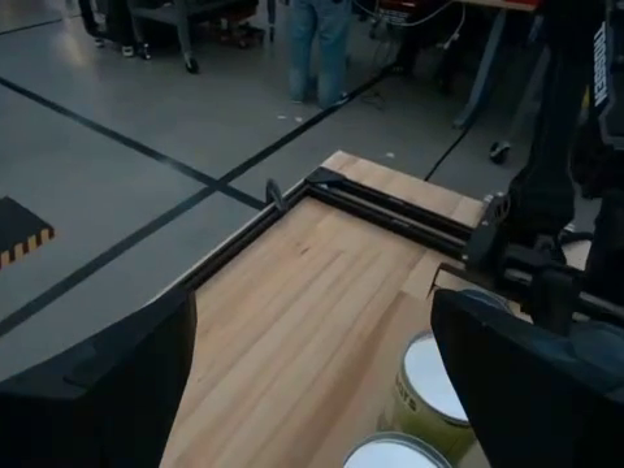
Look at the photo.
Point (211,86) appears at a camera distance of 325 centimeters.
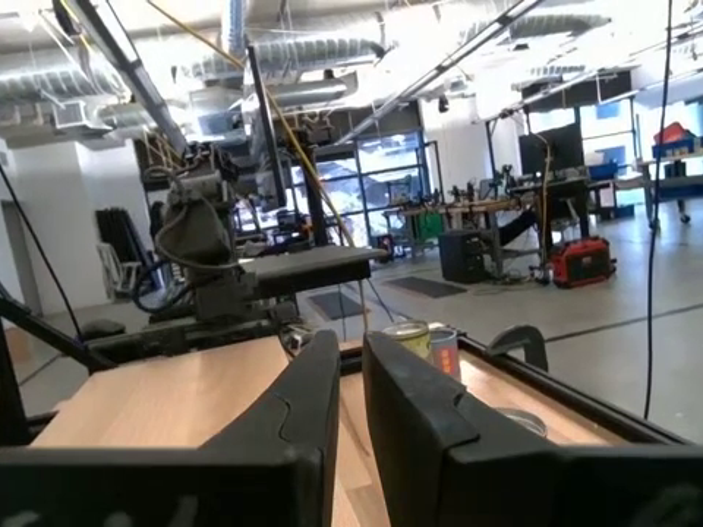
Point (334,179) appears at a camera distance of 563 centimeters.
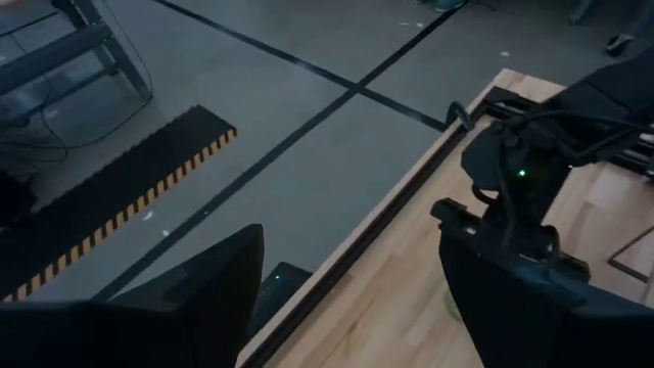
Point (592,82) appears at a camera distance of 33 centimeters.
